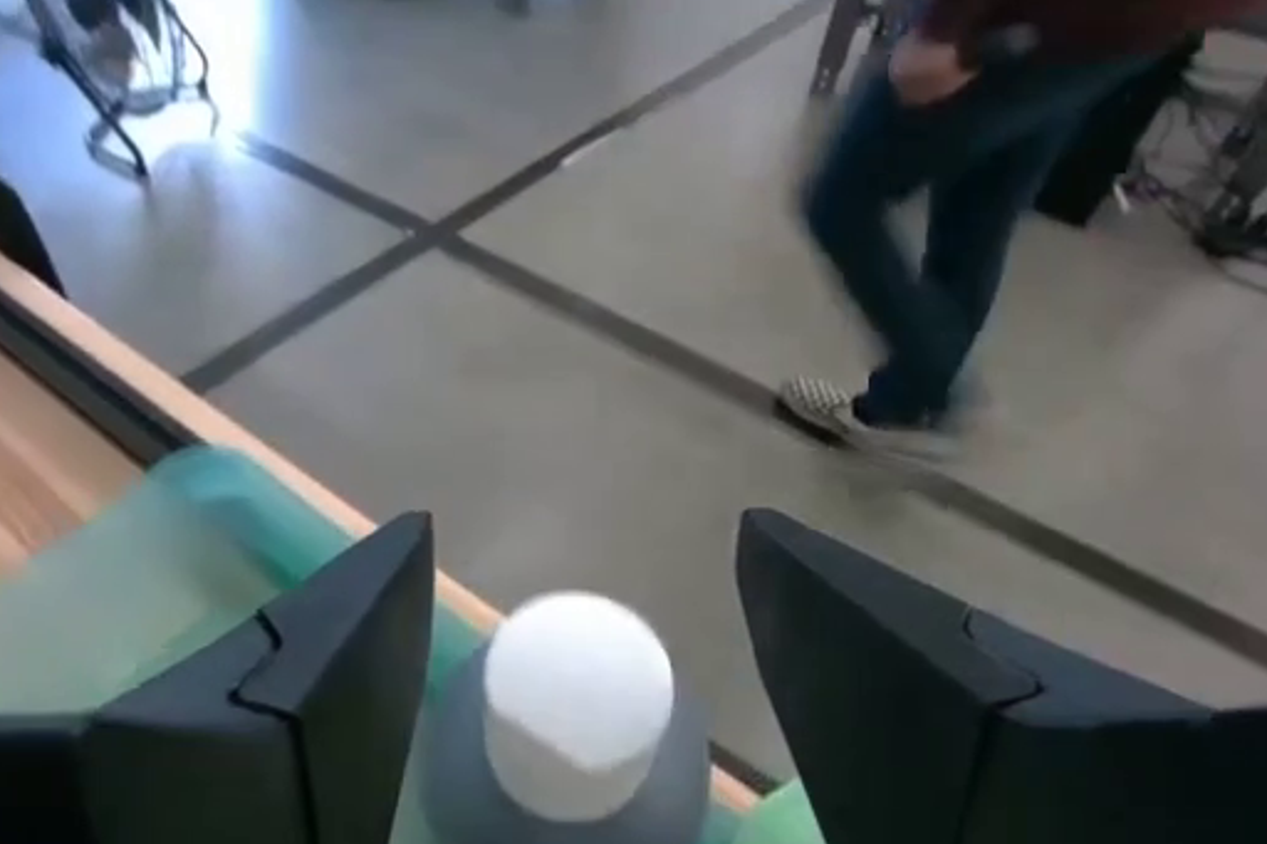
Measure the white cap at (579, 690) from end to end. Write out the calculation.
True span ≈ 3.3 cm
Edges: (579, 592), (579, 820)
Span in the image = 820 − 592 = 228 px
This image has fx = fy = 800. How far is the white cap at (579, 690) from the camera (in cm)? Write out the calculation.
Distance from the camera = focal length × true span / span in the image = 800 × 3.3 / 228 = 11.6 cm
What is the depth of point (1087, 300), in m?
1.93
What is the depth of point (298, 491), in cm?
26.5
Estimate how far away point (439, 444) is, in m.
1.47
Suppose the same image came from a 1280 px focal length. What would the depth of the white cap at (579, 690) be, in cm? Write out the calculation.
Distance from the camera = focal length × true span / span in the image = 1280 × 3.3 / 228 = 18.5 cm
